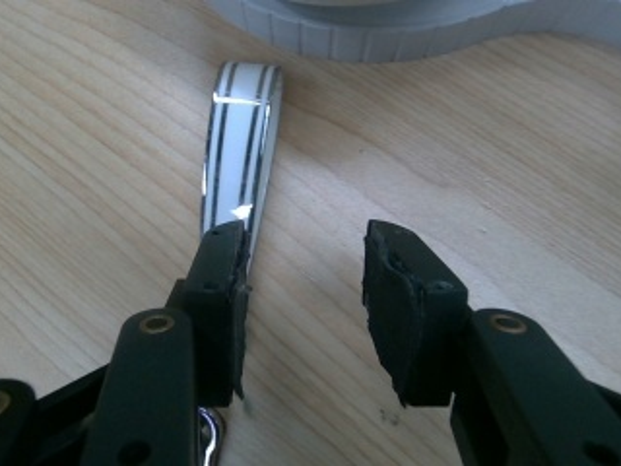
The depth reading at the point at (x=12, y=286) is 13.1 cm.
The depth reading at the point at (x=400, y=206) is 13.4 cm.
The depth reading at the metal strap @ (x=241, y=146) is 11.7 cm.
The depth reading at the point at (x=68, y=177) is 13.7 cm.
